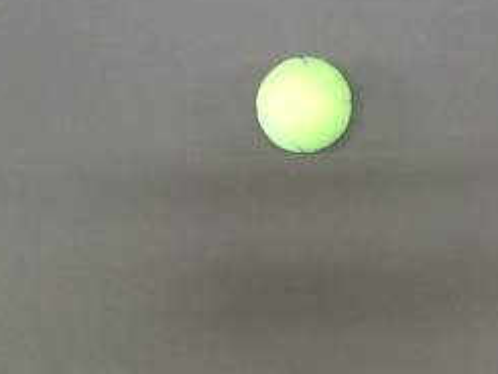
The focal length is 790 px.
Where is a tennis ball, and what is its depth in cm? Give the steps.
Pixel: (303, 96)
Edge pixels: (303, 57), (303, 151)
Size in pixels = 151 - 57 = 94 px
Physical size ≈ 6.4 cm
Depth = focal length * physical size / size in pixels = 790 * 6.4 / 94 = 53.8 cm
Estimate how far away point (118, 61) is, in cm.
57.1
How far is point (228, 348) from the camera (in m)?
0.620
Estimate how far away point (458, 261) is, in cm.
60.1
